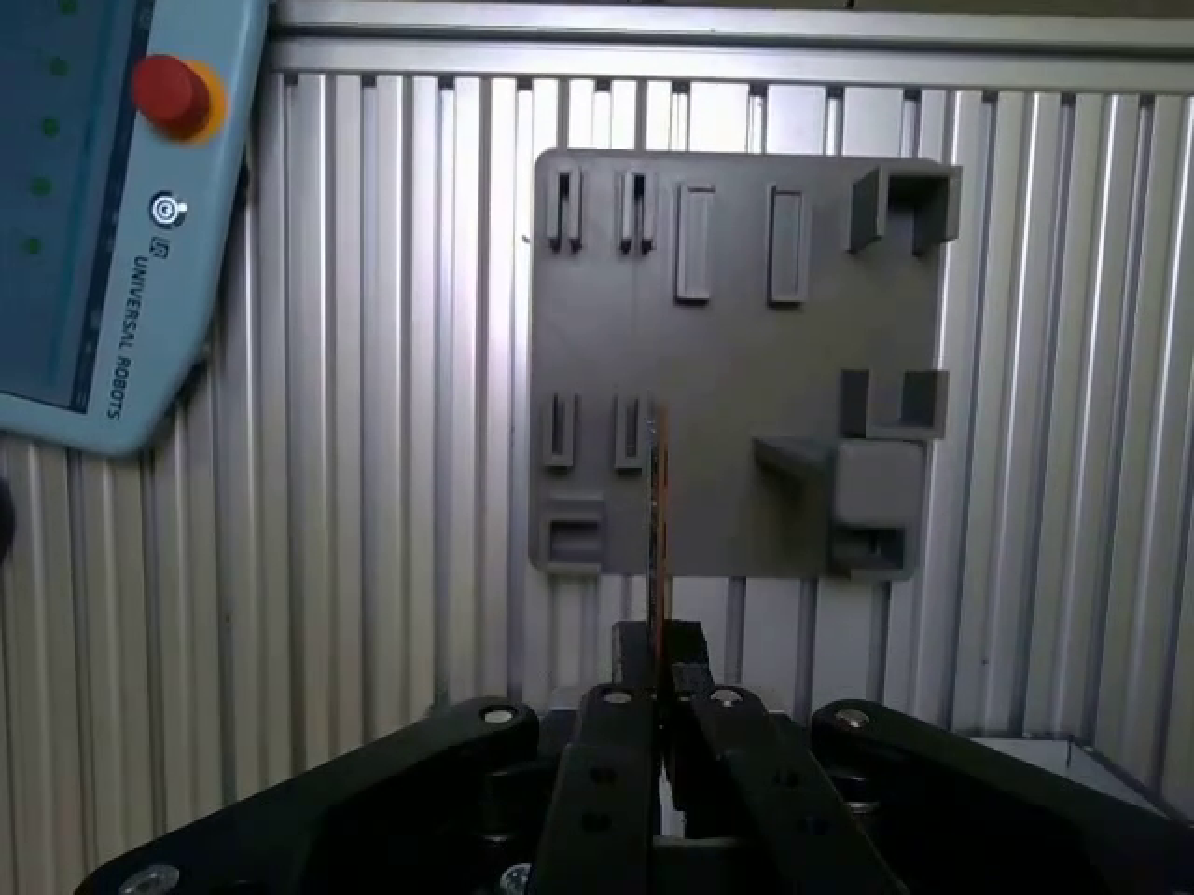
Operator: Does the tray at column 747, row 373 measure less than 10 centimeters from side to side? Answer yes or no.
Robot: No
Operator: Estimate the real-world distance between the tray at column 747, row 373 and the teach pendant at column 94, row 207.
Robot: It comes to 32.7 centimeters.
Operator: Give the depth of the teach pendant at column 94, row 207 relative to the camera.
Robot: The camera is 34.7 centimeters from the teach pendant at column 94, row 207.
